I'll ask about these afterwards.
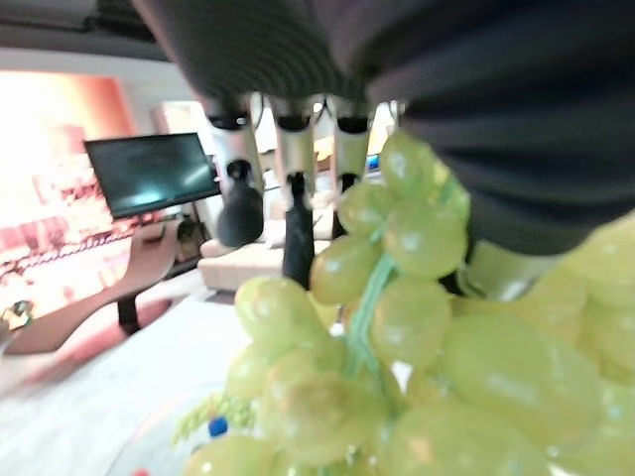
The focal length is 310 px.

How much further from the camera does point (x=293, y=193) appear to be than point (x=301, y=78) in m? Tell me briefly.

Something like 0.056 meters.

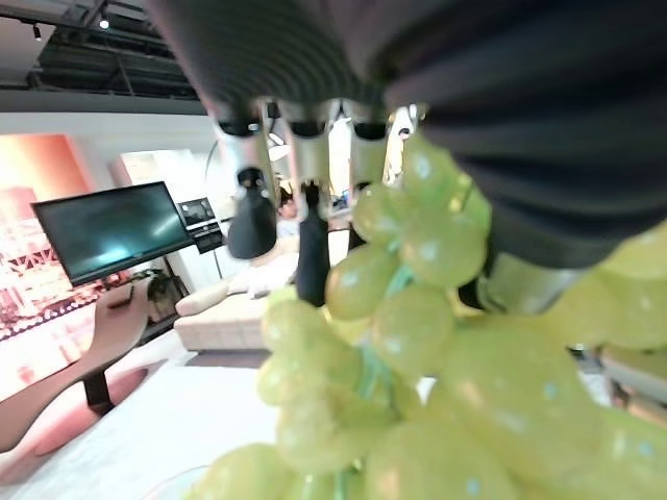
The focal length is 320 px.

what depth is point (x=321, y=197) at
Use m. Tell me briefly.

Its depth is about 0.133 meters.

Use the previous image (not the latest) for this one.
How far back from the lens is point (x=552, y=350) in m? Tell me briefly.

Roughly 0.063 meters.

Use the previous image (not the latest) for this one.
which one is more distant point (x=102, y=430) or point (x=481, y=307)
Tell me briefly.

The more distant is point (x=102, y=430).

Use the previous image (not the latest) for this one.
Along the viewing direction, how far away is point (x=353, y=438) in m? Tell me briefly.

The camera is 0.072 meters from point (x=353, y=438).

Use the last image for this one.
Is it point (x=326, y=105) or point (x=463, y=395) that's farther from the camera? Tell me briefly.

The more distant is point (x=326, y=105).

